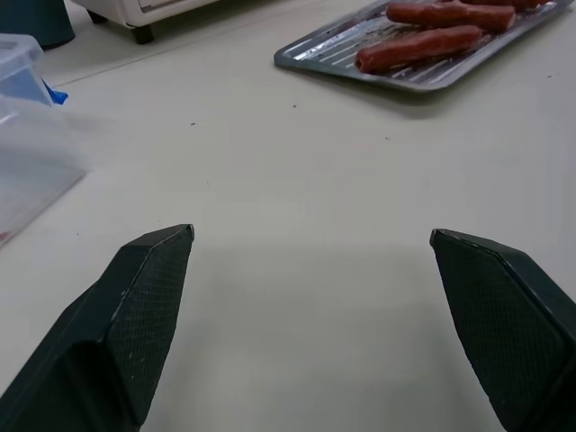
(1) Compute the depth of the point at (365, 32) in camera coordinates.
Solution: 0.300 m
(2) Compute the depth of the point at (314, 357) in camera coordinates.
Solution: 0.107 m
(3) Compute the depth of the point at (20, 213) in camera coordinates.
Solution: 0.178 m
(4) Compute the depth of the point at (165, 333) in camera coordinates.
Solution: 0.079 m
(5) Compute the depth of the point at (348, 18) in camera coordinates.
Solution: 0.316 m
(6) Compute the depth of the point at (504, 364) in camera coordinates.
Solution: 0.068 m
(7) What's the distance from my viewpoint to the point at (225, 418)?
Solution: 0.096 m
